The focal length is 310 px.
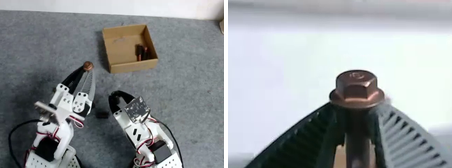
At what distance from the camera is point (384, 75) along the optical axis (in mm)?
594

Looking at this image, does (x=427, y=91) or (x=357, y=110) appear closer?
(x=357, y=110)

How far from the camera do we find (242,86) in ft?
1.738

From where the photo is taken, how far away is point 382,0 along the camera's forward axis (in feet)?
1.929

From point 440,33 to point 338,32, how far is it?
0.714ft

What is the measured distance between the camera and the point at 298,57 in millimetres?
535

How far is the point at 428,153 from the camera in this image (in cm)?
9.3

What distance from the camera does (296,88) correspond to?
55.1cm

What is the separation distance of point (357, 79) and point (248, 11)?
16.68 inches

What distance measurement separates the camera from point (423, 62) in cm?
61.5

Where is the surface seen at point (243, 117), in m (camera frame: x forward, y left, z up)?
(0.547, 0.163, -0.057)

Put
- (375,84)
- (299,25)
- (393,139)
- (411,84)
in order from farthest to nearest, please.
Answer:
(411,84) > (299,25) > (375,84) > (393,139)

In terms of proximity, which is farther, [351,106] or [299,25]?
[299,25]

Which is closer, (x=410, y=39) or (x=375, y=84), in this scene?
(x=375, y=84)

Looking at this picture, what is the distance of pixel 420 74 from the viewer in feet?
2.032

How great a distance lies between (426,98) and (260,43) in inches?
13.83

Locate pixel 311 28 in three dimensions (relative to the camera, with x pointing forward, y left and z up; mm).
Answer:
(527, 48, 95)

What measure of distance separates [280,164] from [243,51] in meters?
0.448

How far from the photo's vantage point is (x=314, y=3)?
21.28 inches

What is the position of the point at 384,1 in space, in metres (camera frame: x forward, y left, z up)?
(0.586, -0.086, 0.161)

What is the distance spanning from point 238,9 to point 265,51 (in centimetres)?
8.0

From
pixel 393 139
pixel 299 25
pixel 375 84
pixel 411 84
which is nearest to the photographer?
pixel 393 139

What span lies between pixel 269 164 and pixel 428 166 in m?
0.045
